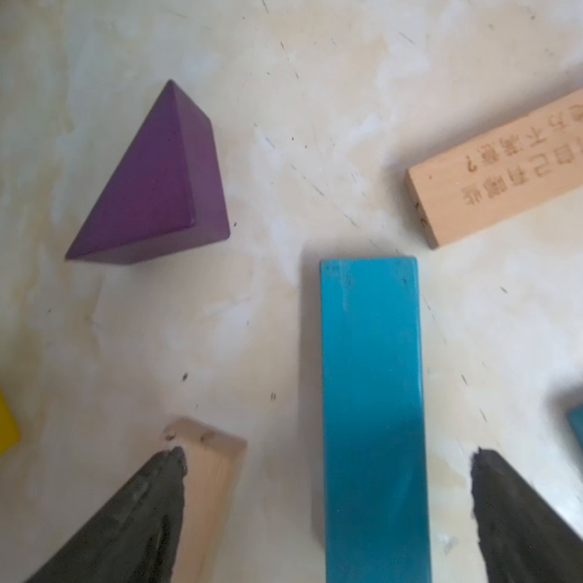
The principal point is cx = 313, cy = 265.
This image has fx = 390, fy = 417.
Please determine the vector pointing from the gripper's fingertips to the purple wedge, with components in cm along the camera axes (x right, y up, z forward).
(-4.4, 6.8, 1.0)

